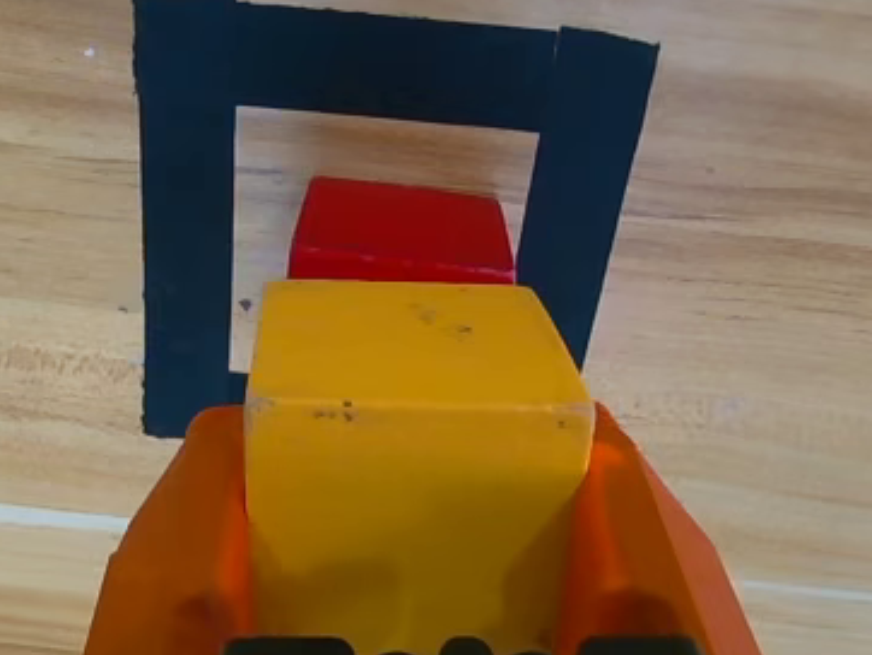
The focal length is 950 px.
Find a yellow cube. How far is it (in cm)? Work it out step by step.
Position in the image: (420, 412)
Opposite edges: (246, 470), (584, 470)
Size in pixels = 584 - 246 = 338 px
Actual size ≈ 4.2 cm
Depth = focal length * actual size / size in pixels = 950 * 4.2 / 338 = 11.8 cm
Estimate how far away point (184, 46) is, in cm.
18.7
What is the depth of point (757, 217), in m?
0.198
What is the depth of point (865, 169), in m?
0.192
